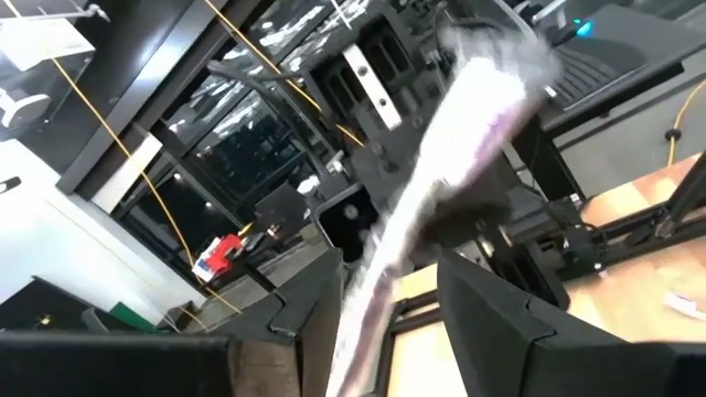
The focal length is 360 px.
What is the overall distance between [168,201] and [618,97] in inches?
180.95

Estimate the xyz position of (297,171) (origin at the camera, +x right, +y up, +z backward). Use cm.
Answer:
(-64.3, 33.3, -388.9)

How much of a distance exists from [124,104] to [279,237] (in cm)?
252.5

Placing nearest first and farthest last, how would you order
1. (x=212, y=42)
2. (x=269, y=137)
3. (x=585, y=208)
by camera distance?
(x=585, y=208) < (x=212, y=42) < (x=269, y=137)

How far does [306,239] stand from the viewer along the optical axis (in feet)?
12.942

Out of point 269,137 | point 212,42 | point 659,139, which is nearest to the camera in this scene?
point 659,139

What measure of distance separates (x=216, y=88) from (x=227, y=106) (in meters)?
0.194

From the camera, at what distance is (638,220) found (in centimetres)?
57.1

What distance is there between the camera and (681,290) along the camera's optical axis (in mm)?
477

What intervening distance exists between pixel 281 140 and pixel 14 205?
128.50 inches

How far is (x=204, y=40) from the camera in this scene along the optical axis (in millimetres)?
3181

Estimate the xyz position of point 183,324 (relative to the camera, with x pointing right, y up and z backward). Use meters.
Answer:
(-2.326, -1.653, -4.775)

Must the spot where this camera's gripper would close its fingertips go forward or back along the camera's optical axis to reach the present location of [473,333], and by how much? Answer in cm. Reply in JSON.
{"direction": "back", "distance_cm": 3.0}

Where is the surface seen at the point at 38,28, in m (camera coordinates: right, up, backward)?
(-2.504, 1.369, -2.785)

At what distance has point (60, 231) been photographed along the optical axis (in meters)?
4.325

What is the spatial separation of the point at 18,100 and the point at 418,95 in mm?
2710

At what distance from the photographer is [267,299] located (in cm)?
7.0

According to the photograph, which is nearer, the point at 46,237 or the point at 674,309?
the point at 674,309

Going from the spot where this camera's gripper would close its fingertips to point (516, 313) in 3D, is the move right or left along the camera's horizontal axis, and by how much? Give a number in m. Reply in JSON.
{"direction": "right", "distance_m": 0.020}

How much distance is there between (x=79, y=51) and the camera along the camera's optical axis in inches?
117.53

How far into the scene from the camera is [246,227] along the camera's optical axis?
9.418 ft

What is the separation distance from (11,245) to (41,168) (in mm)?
942

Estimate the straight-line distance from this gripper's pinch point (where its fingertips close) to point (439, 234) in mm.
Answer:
86

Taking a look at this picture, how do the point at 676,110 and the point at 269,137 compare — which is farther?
the point at 269,137

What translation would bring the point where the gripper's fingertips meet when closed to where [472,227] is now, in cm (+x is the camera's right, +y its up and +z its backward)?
(4.8, 0.6, -7.0)

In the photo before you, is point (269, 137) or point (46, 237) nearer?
point (269, 137)

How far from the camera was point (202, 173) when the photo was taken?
13.366ft
